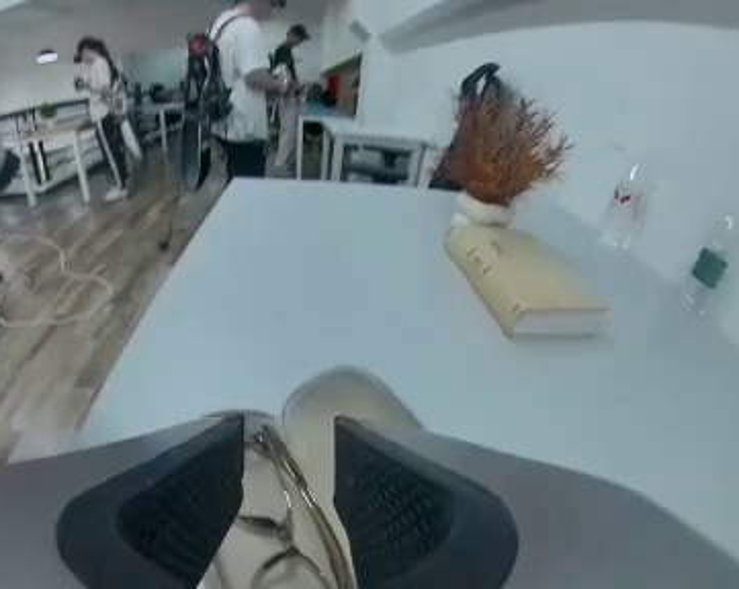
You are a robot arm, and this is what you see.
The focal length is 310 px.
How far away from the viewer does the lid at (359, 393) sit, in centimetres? 20 centimetres.
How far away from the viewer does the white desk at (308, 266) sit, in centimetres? 42 centimetres.
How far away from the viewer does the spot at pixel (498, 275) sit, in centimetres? 40 centimetres.
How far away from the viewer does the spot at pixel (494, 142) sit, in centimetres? 45 centimetres.
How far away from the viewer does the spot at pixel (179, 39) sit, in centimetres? 320 centimetres.
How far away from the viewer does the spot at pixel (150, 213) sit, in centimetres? 208 centimetres.
